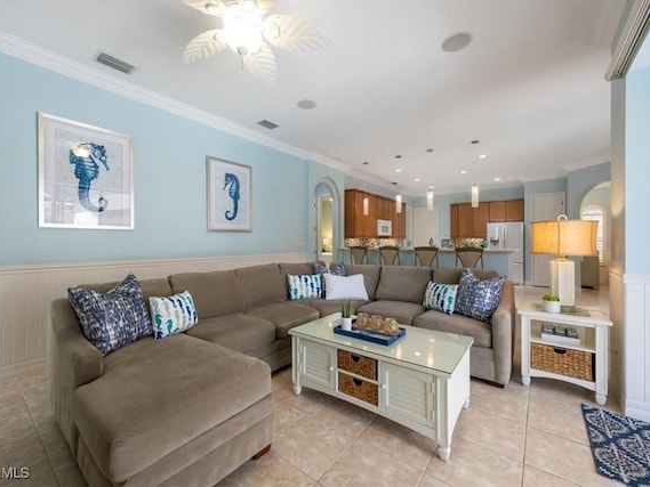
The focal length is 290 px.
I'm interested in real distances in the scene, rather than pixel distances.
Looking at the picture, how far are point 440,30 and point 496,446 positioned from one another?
2850 mm

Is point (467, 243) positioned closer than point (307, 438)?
No

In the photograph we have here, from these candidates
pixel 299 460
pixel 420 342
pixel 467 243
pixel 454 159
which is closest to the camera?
pixel 299 460

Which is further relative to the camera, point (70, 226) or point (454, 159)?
point (454, 159)

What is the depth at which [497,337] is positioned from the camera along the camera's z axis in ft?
7.68

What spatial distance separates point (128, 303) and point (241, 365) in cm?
107

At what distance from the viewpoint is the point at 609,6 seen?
2044 millimetres

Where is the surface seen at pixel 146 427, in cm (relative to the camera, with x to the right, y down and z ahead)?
(-70, 72, 111)

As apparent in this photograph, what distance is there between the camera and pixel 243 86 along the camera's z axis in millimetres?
3056

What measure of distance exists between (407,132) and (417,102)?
3.29 feet

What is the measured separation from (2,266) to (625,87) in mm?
4901

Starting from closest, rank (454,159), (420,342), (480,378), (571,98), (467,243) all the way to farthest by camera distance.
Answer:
(420,342) → (480,378) → (571,98) → (454,159) → (467,243)

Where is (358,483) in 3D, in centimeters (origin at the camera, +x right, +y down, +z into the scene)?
(16, 117, 143)

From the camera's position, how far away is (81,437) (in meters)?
1.27

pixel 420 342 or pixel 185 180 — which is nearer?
pixel 420 342

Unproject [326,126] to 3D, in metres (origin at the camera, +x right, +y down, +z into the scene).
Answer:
(0.01, -1.67, 4.15)

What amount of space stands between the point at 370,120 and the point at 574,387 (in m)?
3.51

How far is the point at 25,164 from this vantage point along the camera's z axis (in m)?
2.45

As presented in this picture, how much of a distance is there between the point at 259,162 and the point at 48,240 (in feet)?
9.05

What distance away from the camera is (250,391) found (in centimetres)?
150

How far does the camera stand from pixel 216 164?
12.9ft

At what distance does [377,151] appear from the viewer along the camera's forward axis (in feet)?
17.5

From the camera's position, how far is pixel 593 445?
1.71 meters
